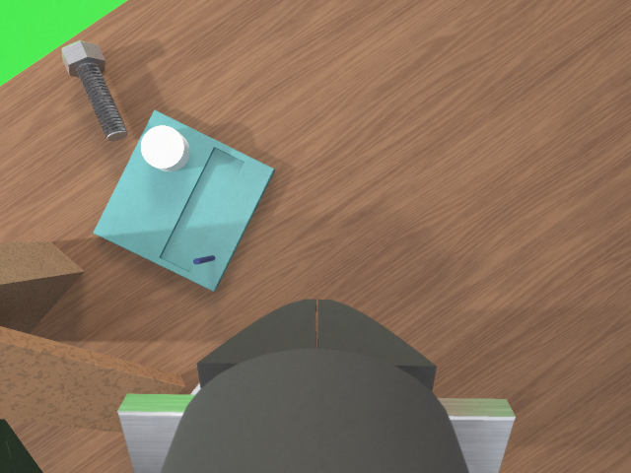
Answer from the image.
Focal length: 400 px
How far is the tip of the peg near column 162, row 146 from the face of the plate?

15 mm.

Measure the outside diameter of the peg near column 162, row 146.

31 mm.

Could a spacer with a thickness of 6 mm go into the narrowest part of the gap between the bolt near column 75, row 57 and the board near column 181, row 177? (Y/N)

Y.

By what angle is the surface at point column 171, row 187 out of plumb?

90°.

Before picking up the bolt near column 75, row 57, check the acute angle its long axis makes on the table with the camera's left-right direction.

66°.

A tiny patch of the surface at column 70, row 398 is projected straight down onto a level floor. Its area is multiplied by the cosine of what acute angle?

46°.

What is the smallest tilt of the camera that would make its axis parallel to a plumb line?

1°.

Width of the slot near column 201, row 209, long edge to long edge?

26 mm.

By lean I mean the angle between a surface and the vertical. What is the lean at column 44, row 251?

0°.

